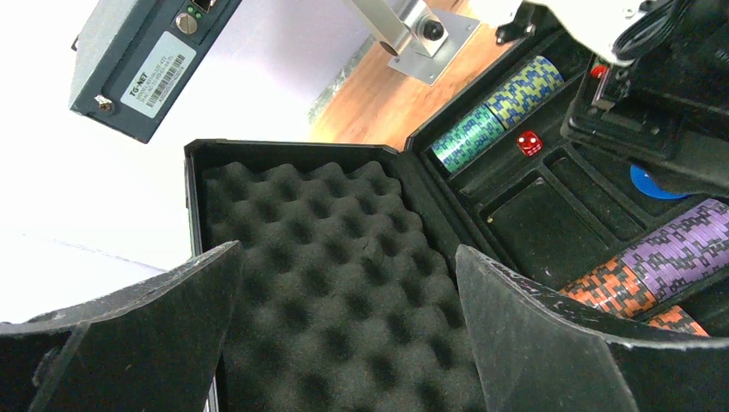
From the camera, how far is pixel (719, 239), in cm?
23.1 centimetres
From the camera, how far is pixel (248, 202), in cm?
31.2 centimetres
From the camera, how far is pixel (305, 300), in cm?
26.3 centimetres
From the camera, how far is pixel (662, 208), in cm?
28.2 centimetres
